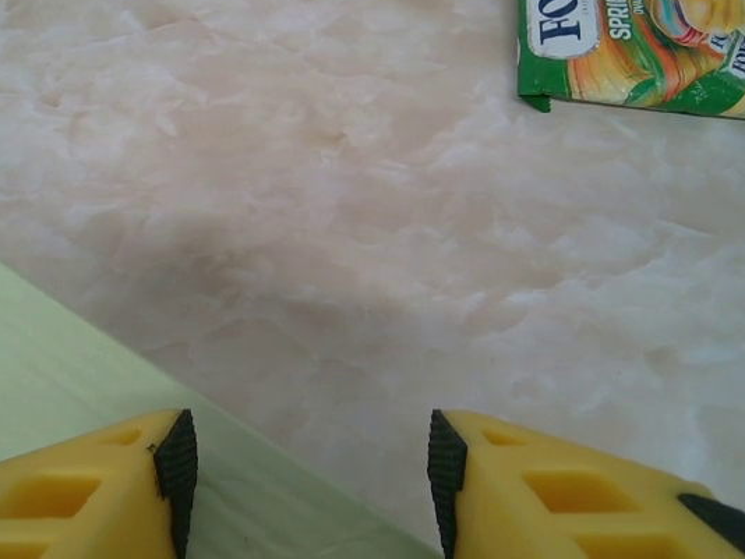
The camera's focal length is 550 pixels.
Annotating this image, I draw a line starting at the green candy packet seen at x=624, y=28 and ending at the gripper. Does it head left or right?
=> left
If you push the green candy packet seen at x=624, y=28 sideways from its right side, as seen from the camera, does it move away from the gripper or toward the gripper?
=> toward the gripper
